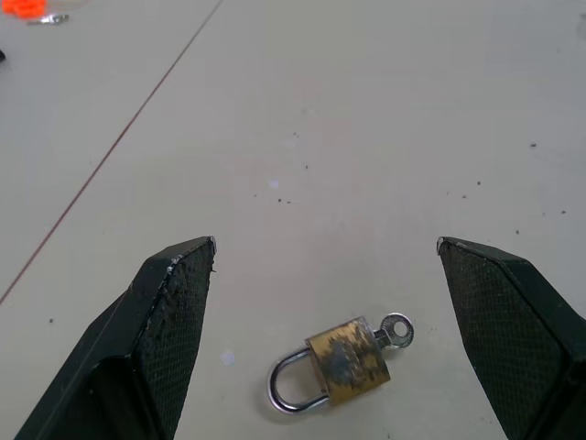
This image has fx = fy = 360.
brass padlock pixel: (347, 371)
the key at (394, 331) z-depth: 13.0 centimetres
